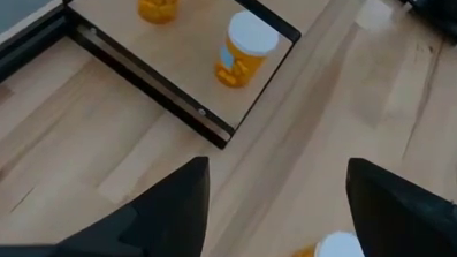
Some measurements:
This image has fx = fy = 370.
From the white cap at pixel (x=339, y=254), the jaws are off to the left as seen in the photo.
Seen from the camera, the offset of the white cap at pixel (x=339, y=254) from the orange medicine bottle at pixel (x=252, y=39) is 7.0 cm right, 17.5 cm down and 1.5 cm back.
